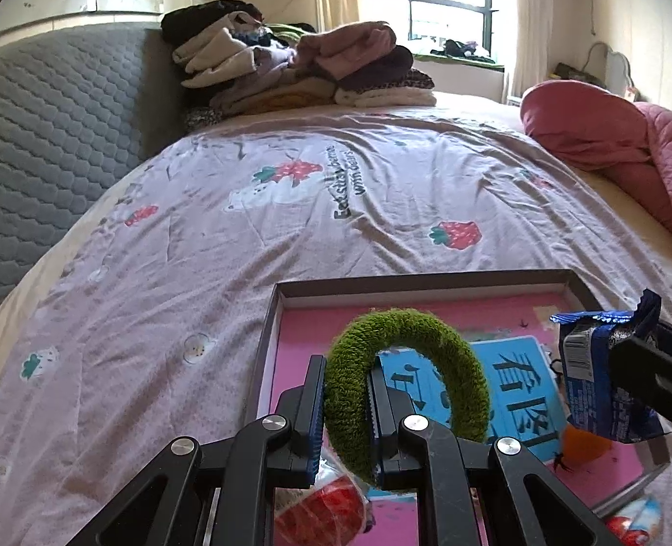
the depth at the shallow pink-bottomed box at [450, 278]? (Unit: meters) Estimated at 0.254 meters.
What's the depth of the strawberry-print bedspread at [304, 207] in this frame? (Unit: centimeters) It's 39.5 centimeters away.
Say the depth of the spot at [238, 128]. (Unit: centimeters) Depth: 72.6 centimeters.
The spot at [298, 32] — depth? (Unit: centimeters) Close to 129.3 centimeters.
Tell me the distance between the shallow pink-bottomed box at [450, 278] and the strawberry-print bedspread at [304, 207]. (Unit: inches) It's about 8.7 inches.
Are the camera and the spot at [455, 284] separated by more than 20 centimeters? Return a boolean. True
